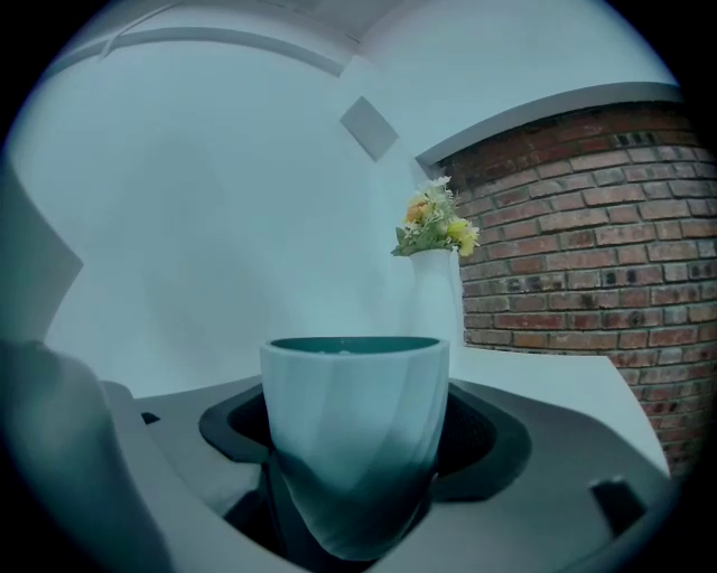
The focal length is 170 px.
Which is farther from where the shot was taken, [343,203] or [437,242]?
[343,203]

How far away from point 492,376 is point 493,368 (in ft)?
0.11

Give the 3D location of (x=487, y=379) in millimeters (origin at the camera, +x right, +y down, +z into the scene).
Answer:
(231, 165, 237)

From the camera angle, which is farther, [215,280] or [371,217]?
[371,217]

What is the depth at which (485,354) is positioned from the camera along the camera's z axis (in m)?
0.33

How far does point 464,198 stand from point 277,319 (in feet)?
2.34

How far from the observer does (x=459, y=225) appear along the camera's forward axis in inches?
9.57

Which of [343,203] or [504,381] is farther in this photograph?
[343,203]

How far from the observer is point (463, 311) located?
55.4 cm

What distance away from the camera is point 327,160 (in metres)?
0.46

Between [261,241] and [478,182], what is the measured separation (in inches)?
27.75

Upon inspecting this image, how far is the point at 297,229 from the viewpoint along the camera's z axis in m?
0.40

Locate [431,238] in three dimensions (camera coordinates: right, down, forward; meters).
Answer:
(0.115, -0.078, 0.250)

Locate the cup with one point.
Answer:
(353, 438)

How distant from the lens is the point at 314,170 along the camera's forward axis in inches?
16.97

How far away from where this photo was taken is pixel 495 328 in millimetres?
462

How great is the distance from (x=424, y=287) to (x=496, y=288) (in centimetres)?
37.8

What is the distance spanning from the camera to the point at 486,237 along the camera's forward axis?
0.47 metres
